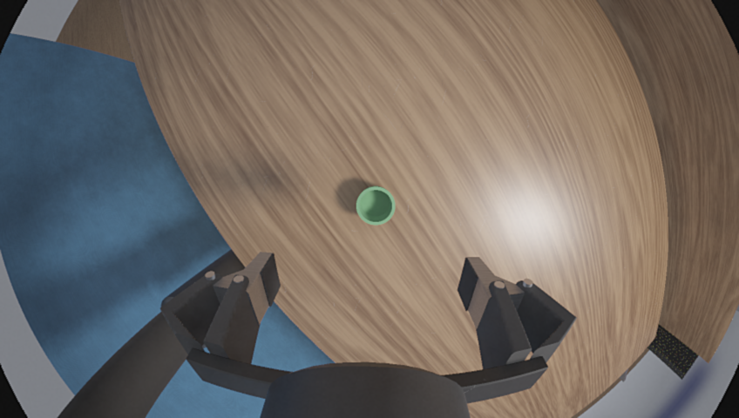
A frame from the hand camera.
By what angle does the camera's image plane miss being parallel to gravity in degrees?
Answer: 78 deg.
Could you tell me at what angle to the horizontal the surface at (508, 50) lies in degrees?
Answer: 0 deg.
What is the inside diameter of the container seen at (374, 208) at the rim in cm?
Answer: 2.8 cm.
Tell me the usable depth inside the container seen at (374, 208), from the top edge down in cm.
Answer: 1.6 cm.
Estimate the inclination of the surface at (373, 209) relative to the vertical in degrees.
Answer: 90 deg.
